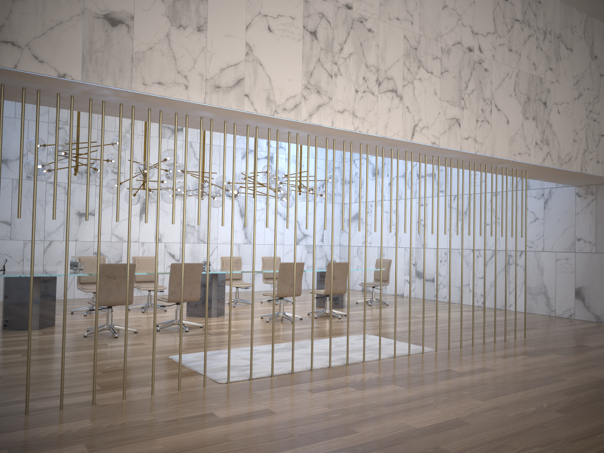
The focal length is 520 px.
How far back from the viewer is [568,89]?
786 centimetres

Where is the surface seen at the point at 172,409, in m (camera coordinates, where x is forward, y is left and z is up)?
(4.11, 1.02, -1.44)

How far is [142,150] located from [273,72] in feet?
26.7

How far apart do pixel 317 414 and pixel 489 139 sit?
4372 mm

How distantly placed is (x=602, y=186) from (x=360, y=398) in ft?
24.1

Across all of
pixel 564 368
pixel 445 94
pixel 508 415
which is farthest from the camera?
pixel 445 94

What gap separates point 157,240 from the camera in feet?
14.8

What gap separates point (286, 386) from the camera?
4820mm

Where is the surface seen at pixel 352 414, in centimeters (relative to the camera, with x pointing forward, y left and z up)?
(408, -39, -147)

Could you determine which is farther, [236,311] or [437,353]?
[236,311]

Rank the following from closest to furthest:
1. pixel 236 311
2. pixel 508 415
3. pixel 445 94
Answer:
pixel 508 415, pixel 445 94, pixel 236 311

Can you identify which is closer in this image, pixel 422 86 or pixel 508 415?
pixel 508 415

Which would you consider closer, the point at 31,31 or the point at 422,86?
the point at 31,31

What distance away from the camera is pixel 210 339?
7030 mm

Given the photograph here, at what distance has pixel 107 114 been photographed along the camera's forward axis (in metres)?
4.95

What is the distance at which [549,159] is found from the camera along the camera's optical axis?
754 cm

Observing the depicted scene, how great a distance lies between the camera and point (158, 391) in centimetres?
456

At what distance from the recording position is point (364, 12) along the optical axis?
5.54m

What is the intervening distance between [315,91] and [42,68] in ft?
8.02

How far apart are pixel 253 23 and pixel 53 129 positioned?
8015 millimetres

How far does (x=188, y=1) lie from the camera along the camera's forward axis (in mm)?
4410

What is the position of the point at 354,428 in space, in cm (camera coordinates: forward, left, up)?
(377, -38, -145)

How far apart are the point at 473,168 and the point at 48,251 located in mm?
8659
